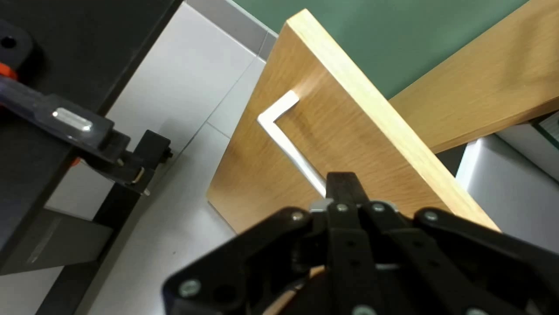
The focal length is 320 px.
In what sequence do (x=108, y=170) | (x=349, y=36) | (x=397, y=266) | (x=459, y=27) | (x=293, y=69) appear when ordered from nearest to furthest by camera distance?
1. (x=397, y=266)
2. (x=108, y=170)
3. (x=293, y=69)
4. (x=459, y=27)
5. (x=349, y=36)

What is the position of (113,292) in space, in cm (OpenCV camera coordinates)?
(-40.3, 31.9, 76.4)

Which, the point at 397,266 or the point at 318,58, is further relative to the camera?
the point at 318,58

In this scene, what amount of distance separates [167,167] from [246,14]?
545 mm

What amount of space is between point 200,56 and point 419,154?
3.253ft

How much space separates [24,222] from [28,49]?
0.098m

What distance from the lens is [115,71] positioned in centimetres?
20.4

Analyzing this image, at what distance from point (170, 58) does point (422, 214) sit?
41.66 inches

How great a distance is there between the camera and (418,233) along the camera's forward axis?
103 mm

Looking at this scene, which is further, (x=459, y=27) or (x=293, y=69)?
(x=459, y=27)

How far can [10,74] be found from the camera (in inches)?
6.82

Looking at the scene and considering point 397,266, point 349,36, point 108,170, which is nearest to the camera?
point 397,266

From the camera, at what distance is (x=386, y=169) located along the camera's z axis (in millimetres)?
231

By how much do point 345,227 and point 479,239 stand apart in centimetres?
4.3

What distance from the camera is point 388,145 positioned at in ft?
0.705

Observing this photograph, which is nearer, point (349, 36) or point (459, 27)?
point (459, 27)

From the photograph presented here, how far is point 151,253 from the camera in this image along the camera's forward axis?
81.3 cm

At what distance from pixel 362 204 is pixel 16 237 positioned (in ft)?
0.585

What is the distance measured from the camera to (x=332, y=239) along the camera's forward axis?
0.099 metres

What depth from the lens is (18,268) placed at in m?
0.331

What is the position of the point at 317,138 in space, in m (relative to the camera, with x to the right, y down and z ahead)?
(0.030, -0.017, 0.269)

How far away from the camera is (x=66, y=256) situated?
448 mm

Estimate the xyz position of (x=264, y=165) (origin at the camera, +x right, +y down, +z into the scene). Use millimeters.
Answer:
(-22, 9, 397)
